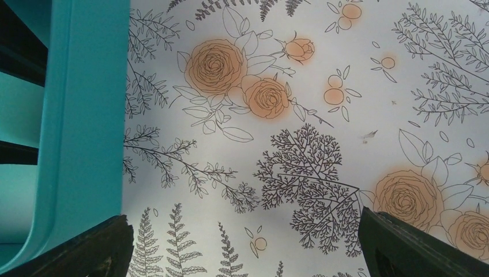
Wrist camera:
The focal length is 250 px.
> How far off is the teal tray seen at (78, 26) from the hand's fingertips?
12.7 cm
